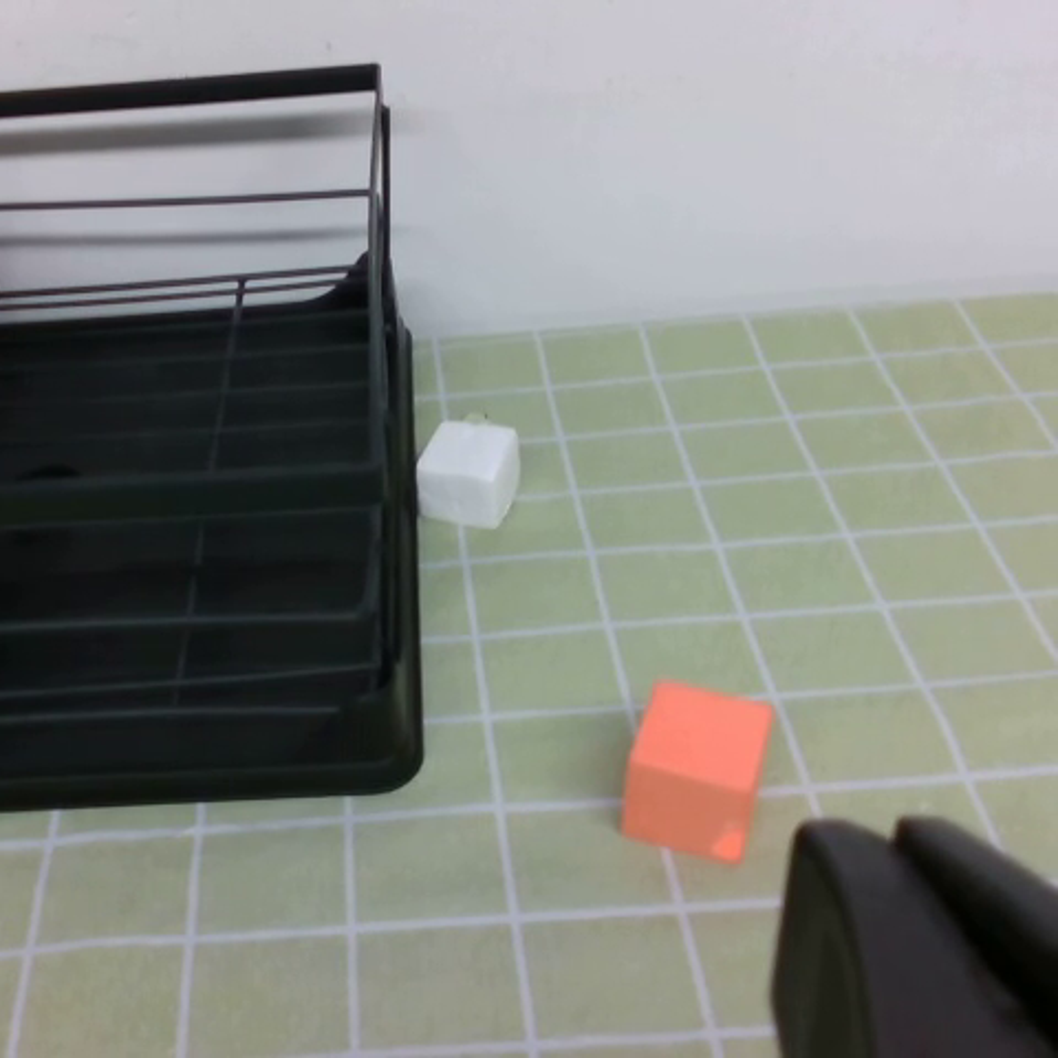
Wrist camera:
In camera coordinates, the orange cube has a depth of 41 cm.
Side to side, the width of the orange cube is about 4 cm.
